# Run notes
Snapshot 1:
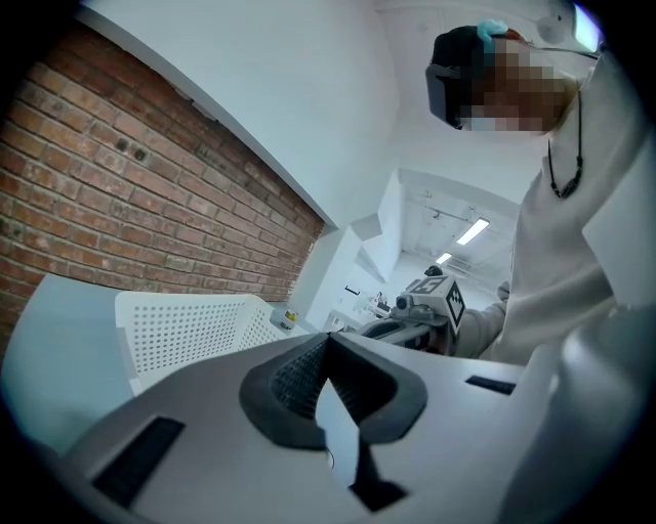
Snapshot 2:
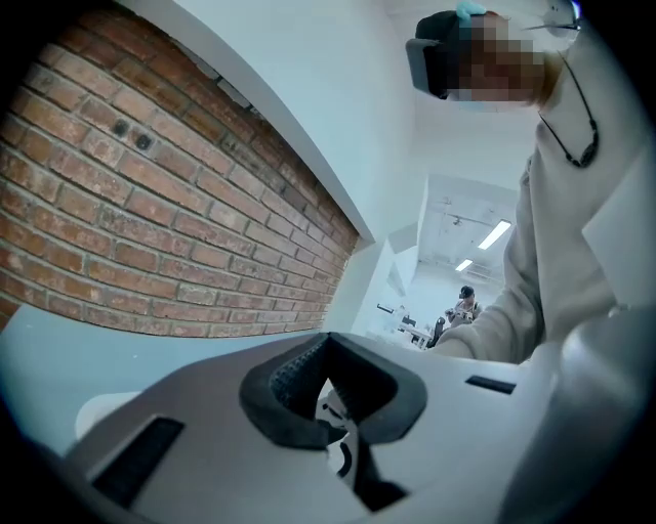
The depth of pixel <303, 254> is 0.69 meters.
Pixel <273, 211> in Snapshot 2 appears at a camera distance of 0.51 meters.
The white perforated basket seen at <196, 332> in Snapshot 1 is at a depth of 0.29 meters.
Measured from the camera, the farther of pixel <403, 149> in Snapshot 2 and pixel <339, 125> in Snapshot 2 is pixel <403, 149> in Snapshot 2.
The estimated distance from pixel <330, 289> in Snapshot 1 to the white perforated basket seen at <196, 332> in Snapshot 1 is 1.07 meters.
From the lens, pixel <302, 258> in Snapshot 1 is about 1.17 meters away.
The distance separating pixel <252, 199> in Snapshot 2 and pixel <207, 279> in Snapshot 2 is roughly 0.28 meters.
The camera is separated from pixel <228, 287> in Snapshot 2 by 0.44 meters.
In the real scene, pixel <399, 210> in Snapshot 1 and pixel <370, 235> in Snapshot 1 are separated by 1.94 meters, point to point.
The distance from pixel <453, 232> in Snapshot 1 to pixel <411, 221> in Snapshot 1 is 1.13 meters.
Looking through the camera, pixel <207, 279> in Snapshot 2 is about 0.38 meters away.
